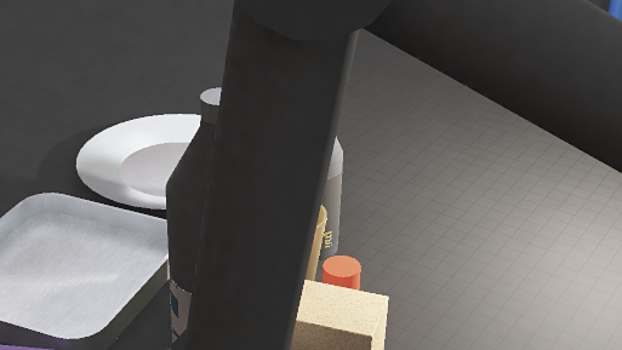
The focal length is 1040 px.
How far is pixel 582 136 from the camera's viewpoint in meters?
0.584

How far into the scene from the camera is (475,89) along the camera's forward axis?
1.927ft

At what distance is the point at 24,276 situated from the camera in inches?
43.01

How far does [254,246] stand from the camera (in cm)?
63.0

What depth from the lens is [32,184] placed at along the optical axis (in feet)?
4.147

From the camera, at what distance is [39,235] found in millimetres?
1162

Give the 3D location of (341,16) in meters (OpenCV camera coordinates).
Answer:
(0.016, -0.082, 0.541)

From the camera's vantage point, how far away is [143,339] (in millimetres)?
1013

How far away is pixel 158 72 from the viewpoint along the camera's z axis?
5.126ft

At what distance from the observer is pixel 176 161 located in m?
1.318
